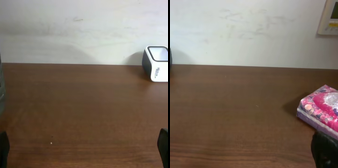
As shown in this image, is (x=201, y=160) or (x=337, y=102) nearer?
(x=201, y=160)

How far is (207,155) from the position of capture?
0.859 ft

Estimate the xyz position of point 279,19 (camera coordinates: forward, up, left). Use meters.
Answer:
(0.566, 0.235, -0.088)

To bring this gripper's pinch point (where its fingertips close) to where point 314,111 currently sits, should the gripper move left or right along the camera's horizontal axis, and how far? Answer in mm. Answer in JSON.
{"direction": "right", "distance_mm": 137}

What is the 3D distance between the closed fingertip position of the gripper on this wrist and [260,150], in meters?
0.215

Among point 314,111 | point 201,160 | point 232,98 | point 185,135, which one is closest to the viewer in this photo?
point 201,160

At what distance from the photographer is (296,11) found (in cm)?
56.1

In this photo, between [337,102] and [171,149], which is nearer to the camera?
[171,149]

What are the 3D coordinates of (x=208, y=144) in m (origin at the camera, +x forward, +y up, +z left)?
(0.280, -0.117, 0.087)

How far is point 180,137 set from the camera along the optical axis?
28.4 cm

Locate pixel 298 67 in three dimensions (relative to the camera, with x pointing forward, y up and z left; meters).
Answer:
(0.669, 0.068, -0.182)

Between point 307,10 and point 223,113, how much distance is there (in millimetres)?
471

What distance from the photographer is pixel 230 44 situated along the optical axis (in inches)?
22.99

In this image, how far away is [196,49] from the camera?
1.878 feet

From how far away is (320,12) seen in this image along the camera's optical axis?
22.66 inches

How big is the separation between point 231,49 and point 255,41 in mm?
97

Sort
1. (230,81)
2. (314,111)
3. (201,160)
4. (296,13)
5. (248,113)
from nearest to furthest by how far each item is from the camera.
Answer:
(201,160) → (314,111) → (248,113) → (230,81) → (296,13)

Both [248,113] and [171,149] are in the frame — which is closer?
[171,149]

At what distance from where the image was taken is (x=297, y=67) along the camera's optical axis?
2.201ft

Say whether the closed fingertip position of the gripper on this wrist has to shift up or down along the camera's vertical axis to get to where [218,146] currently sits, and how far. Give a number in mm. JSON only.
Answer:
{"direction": "down", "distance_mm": 84}

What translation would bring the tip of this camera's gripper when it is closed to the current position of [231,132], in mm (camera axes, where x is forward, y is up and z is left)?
(220, -68, 33)

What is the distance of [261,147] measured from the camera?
0.964 feet

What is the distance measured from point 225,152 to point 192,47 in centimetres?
44.1

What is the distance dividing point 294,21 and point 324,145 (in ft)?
1.857

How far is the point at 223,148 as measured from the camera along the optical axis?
0.279 meters

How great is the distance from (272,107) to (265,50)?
285 millimetres

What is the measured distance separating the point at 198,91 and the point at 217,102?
0.079 meters
